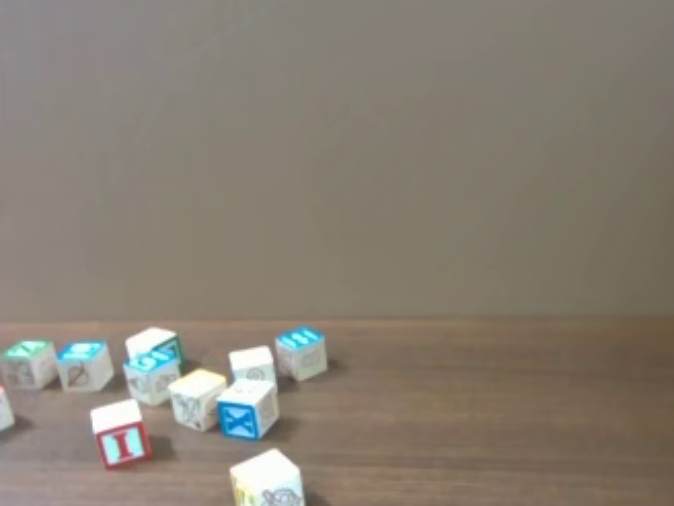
1. Sliding the cream cube at (198, 387) away from the green-faced cube at (29, 371)? Push it left or right, as the camera sees it?
1: left
2: right
2
2. Which direction, left or right, would the green-faced cube at (29, 371) need to go to end up on the other side of the cream cube at (198, 387) as seen by the camera?
1: right
2: left
1
